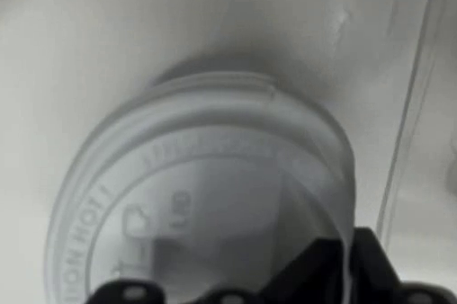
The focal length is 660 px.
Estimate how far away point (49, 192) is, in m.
0.22
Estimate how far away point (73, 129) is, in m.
0.21
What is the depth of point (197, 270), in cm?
16.0
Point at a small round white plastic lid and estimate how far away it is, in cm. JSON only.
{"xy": [208, 185], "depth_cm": 15.7}
